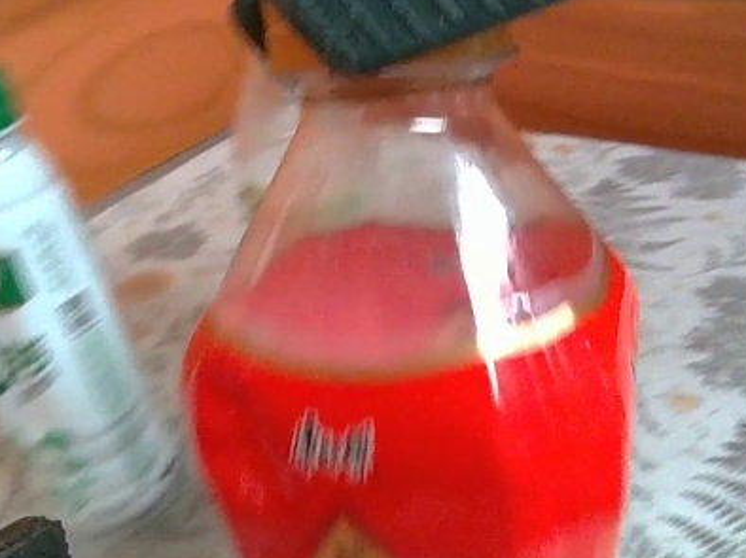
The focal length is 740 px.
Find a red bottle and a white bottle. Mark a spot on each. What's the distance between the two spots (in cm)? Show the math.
Red bottle: pixel (411, 354), depth ≈ 7.9 cm
White bottle: pixel (33, 316), depth ≈ 26.9 cm
Gap across the image ≈ 13.8 cm
Depth gap = 26.9 - 7.9 = 19.0 cm
Total distance = √(gap across the image² + depth gap²) = √(13.8² + 19.0²) = 23.5 cm
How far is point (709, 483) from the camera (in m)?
0.34
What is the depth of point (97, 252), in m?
0.56
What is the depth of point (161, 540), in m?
0.33
